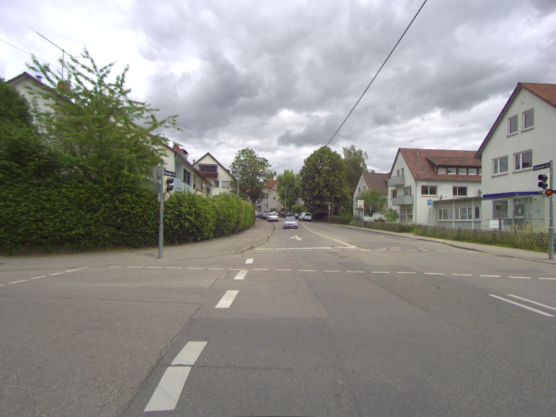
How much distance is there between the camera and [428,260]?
1153 centimetres

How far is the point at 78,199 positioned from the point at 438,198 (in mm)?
40817

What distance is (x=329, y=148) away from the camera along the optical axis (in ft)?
246

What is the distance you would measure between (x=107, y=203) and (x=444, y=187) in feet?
135

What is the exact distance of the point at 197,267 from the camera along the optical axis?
411 inches

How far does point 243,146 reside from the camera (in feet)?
210

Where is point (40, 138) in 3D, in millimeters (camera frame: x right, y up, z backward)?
(-9677, 2746, -13923)

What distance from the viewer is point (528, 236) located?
663 inches

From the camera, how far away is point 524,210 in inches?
953

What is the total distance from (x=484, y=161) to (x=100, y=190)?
93.3 feet

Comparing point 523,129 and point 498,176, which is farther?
point 498,176

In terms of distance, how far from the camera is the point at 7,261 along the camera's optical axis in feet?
39.5

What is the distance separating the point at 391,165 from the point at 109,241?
144ft

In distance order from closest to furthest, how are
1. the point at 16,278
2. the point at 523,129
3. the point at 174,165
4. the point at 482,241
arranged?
the point at 16,278
the point at 482,241
the point at 523,129
the point at 174,165

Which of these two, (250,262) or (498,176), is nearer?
(250,262)

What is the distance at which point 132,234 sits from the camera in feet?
52.6

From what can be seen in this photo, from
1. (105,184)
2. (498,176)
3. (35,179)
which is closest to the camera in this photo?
(35,179)

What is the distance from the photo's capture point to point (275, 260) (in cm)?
1193

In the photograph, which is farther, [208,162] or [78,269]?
[208,162]

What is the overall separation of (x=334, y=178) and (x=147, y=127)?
195 ft

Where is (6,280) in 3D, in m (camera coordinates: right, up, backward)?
(-6.49, -1.66, -8.16)

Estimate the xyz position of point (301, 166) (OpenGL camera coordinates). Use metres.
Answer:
(5.15, 8.90, -75.56)

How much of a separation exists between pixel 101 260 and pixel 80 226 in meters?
2.95
